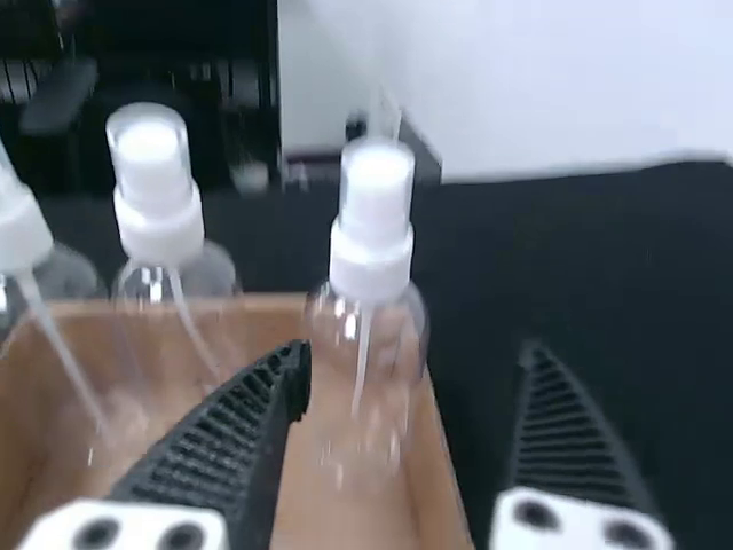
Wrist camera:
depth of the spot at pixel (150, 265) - 15.7 centimetres
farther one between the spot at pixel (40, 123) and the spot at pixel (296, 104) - the spot at pixel (296, 104)
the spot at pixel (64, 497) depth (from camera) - 20.3 centimetres
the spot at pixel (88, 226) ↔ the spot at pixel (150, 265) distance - 17.6 centimetres
